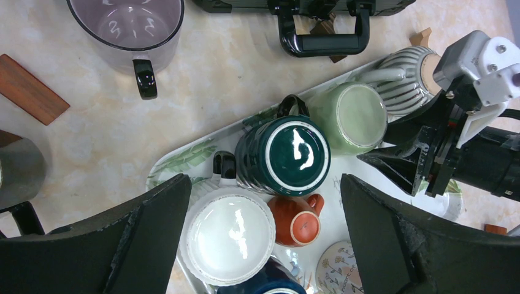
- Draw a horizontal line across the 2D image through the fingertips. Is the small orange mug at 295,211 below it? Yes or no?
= yes
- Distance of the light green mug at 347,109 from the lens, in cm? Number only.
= 28.4
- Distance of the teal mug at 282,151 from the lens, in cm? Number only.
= 25.7
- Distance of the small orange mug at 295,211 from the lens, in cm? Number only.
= 29.6
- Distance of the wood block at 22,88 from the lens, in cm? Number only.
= 24.5
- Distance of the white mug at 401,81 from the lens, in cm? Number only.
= 35.4
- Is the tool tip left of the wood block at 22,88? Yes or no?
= no
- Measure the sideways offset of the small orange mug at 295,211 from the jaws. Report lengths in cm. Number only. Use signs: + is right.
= 3.4
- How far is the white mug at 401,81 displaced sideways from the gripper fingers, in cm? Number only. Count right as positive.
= 18.5
